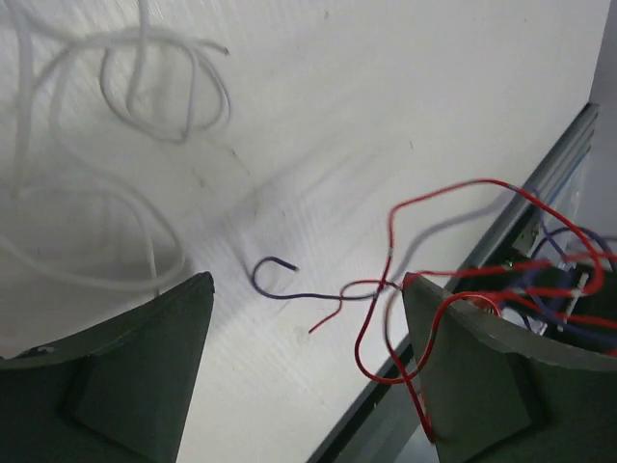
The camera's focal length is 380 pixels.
**How far into the scene is the surface at (393, 76), counting from the camera (m)? Reply in plain English.**
Looks like 0.19 m.

**How far into the scene is the surface at (87, 241), counting from the camera (m)? Reply in plain English.**
Looks like 0.12 m.

**How far into the scene is the surface at (285, 28), counting from the camera (m)? Reply in plain English.**
Looks like 0.14 m.

